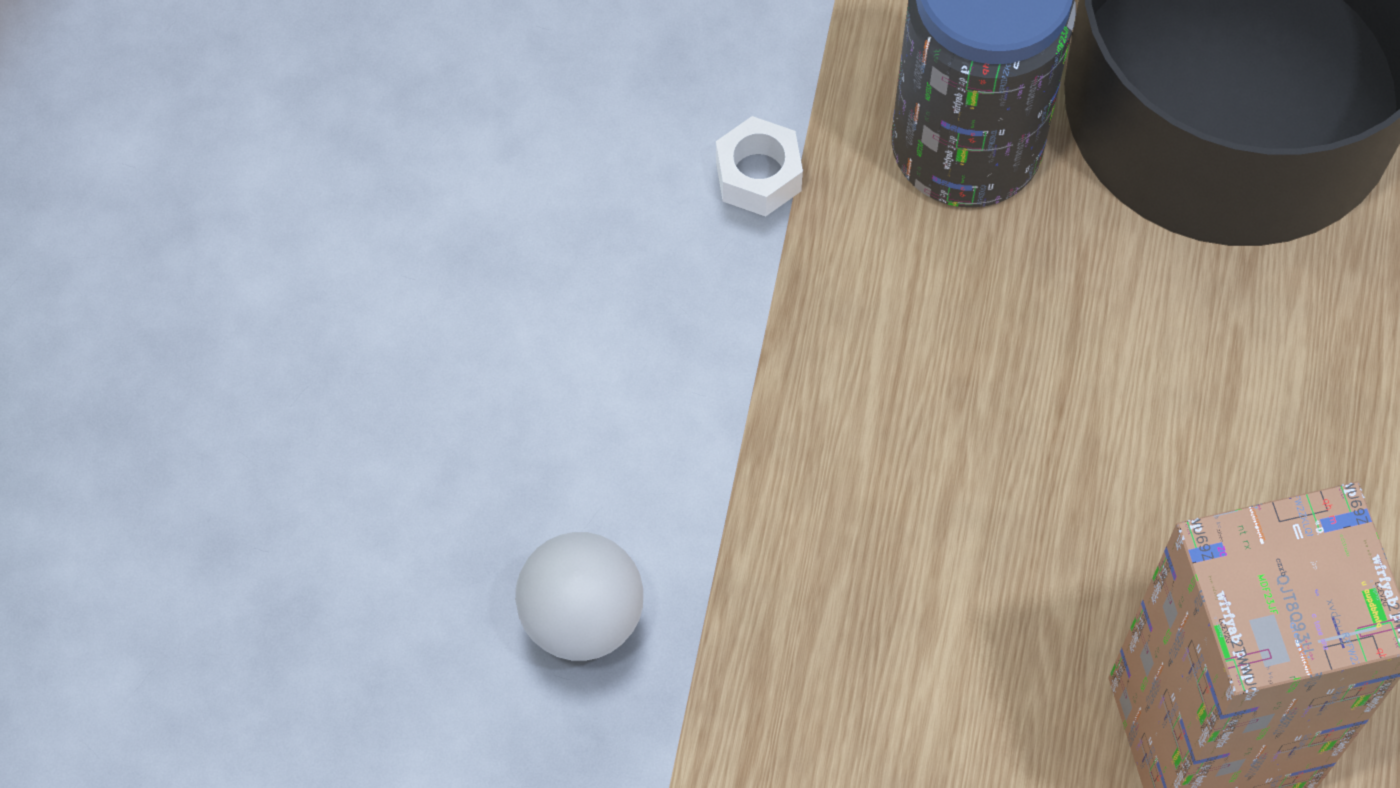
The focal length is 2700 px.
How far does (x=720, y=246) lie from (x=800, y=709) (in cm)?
23.4

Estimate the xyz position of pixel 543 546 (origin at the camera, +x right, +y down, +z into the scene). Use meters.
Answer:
(-0.069, 0.067, 1.187)

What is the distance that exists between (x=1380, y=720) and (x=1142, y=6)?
0.377m

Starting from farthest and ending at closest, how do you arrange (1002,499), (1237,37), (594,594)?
(1237,37) → (1002,499) → (594,594)

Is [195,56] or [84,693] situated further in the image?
[195,56]

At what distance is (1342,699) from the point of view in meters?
1.050

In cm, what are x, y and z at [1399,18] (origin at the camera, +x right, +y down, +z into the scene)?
(33.8, -18.1, 130.6)

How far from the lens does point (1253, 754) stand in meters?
1.097

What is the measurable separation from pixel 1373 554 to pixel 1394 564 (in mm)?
213

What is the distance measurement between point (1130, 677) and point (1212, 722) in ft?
0.395

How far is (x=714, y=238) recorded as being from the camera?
129.8 cm

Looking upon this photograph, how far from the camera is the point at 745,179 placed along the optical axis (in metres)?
1.288

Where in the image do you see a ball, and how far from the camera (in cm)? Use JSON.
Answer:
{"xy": [579, 596], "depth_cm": 116.6}

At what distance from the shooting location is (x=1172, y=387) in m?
1.266

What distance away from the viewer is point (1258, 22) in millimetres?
1341

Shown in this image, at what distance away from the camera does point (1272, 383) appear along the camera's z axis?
1266mm

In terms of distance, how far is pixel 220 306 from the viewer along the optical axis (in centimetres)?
128.4

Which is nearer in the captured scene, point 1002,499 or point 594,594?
point 594,594
